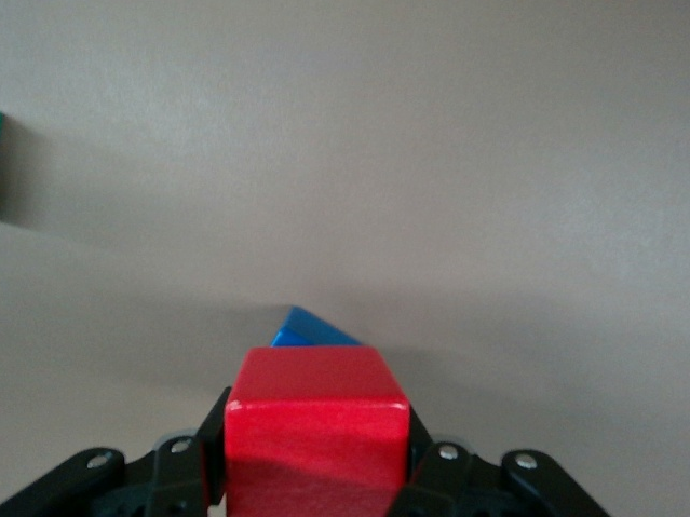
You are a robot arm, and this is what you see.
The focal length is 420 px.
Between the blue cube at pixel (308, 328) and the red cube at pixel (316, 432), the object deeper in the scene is the blue cube.
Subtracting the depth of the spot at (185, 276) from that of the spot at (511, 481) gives -129 mm.
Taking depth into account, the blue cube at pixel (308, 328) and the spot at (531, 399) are 134 mm apart.
